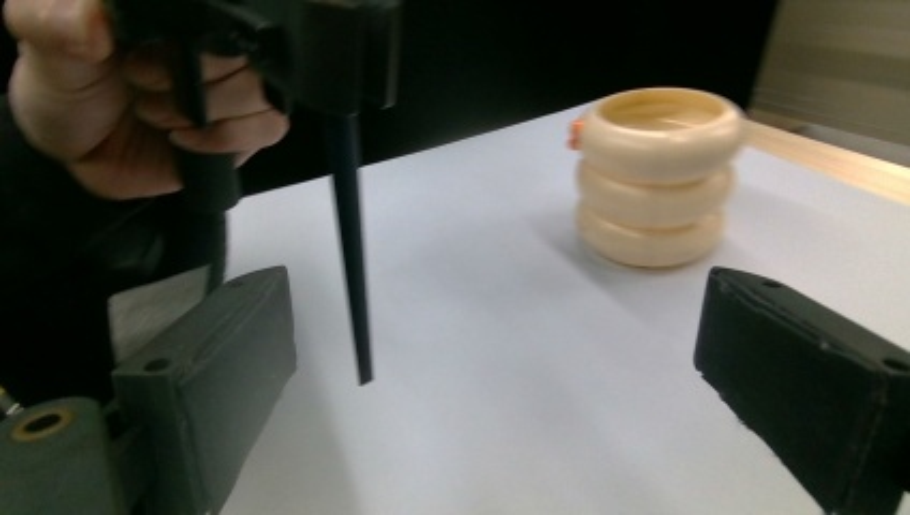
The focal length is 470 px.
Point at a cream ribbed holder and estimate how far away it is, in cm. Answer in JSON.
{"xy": [657, 136], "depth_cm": 26.8}
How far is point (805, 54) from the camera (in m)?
1.298
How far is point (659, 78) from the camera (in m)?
1.088
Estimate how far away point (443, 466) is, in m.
0.226
